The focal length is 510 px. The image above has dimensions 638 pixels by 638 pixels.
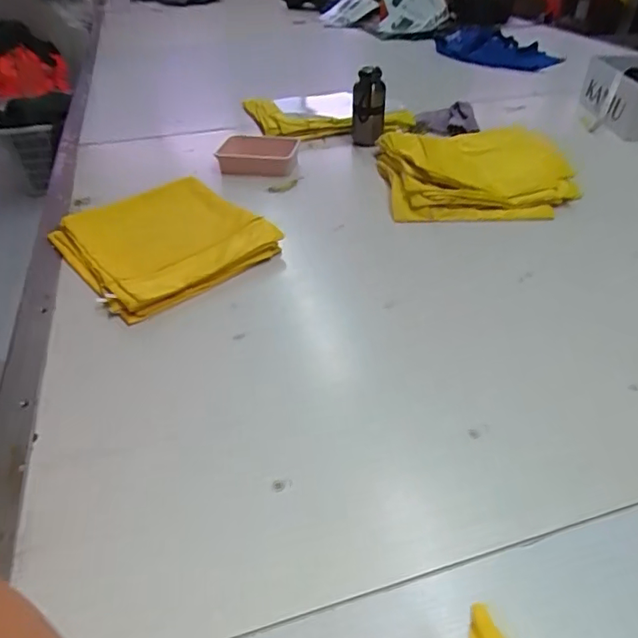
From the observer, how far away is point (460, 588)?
0.437 meters

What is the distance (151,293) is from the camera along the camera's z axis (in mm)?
732

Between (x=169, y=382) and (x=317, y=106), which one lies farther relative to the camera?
(x=317, y=106)

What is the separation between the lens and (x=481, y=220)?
0.949m

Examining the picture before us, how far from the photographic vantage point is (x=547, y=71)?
2027 mm

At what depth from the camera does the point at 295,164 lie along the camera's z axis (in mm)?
1083

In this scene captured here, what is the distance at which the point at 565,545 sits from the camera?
1.574ft

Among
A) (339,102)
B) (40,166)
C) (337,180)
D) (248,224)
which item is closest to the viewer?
(248,224)

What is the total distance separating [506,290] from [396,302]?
6.44 inches

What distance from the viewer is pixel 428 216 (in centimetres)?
94.8

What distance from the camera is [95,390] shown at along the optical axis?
0.741m

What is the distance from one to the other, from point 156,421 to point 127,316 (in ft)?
0.511

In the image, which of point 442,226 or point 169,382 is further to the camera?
point 442,226

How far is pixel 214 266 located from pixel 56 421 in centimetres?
32.7

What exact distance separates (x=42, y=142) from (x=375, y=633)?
2666 millimetres

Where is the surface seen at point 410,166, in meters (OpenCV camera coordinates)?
(0.181, -0.301, 1.006)

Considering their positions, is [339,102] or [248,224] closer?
[248,224]

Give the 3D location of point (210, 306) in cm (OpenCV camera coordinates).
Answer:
(-15.9, -1.9, 74.4)

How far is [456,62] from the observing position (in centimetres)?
223.1

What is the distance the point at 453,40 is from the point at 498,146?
142.2cm

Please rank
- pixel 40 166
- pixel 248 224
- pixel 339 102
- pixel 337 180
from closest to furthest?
pixel 248 224, pixel 337 180, pixel 339 102, pixel 40 166

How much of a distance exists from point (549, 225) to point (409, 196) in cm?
25.6

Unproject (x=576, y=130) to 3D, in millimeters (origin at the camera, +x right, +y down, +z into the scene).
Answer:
(704, -516, 1389)
